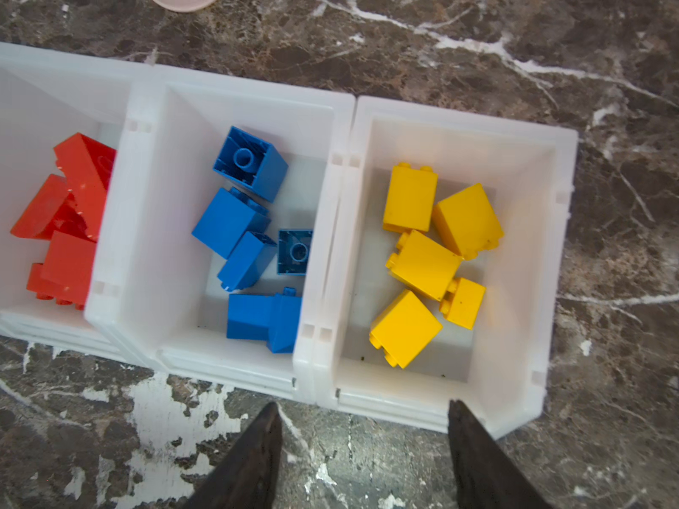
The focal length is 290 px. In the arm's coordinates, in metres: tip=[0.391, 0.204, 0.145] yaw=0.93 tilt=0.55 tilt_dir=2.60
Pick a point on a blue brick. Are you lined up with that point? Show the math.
Blue brick: pixel (251, 163)
Where the gripper would land: (369, 345)
Offset right in the picture ≈ -0.079 m
Offset up in the picture ≈ 0.117 m
Picture right, in the arm's axes = (cos(yaw), sin(yaw)) = (cos(0.93), sin(0.93)) = (0.598, 0.802)
Picture up, in the arm's axes = (-sin(yaw), cos(yaw)) = (-0.802, 0.598)
Move = offset right · picture right + offset up · picture up = -0.079 · (0.598, 0.802) + 0.117 · (-0.802, 0.598) = (-0.141, 0.007) m
Target = tip + move = (0.391, 0.204) + (-0.141, 0.007) = (0.250, 0.211) m
Distance to move = √((-0.141)² + 0.007²) = 0.141 m
Lined up (within 0.02 m)? 0.141 ≥ 0.02, so no
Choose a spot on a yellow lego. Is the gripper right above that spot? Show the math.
Yellow lego: pixel (406, 325)
Where the gripper would land: (369, 345)
Offset right in the picture ≈ 0.025 m
Offset up in the picture ≈ 0.013 m
Picture right, in the arm's axes = (cos(yaw), sin(yaw)) = (cos(0.93), sin(0.93)) = (0.598, 0.802)
Picture up, in the arm's axes = (-sin(yaw), cos(yaw)) = (-0.802, 0.598)
Move = offset right · picture right + offset up · picture up = 0.025 · (0.598, 0.802) + 0.013 · (-0.802, 0.598) = (0.005, 0.028) m
Target = tip + move = (0.391, 0.204) + (0.005, 0.028) = (0.396, 0.232) m
Distance to move = √(0.005² + 0.028²) = 0.028 m
Lined up (within 0.02 m)? 0.028 ≥ 0.02, so no
